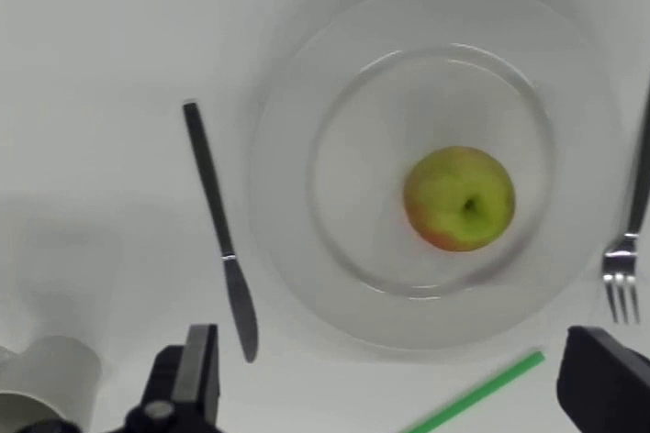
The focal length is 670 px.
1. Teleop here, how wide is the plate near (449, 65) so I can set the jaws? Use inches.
Approximately 9.9 in.
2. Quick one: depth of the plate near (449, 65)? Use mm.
It's about 440 mm away.
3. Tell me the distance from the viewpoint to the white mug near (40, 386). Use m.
I'd estimate 0.422 m.
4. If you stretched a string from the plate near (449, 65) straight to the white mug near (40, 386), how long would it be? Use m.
They're about 0.333 m apart.
